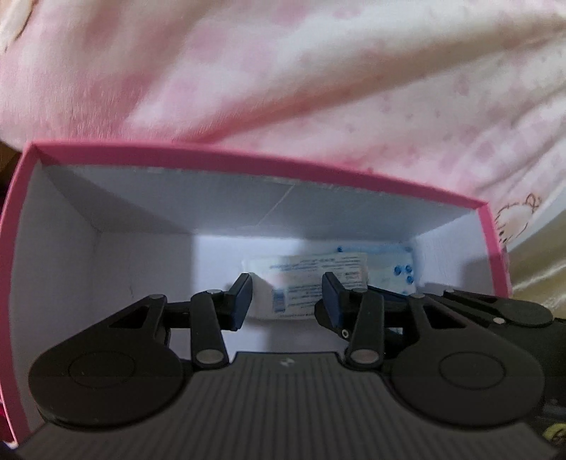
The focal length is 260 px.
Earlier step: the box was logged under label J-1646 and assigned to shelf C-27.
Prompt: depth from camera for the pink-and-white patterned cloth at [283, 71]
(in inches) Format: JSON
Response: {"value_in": 4.2}

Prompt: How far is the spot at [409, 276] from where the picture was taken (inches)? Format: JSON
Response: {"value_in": 9.4}

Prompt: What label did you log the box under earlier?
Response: The box was logged under label J-1646.

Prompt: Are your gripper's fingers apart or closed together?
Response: Open, fingers apart

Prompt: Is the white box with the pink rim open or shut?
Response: The box is open at the top, so its inside can be seen.

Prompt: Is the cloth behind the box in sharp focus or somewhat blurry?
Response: Somewhat blurry

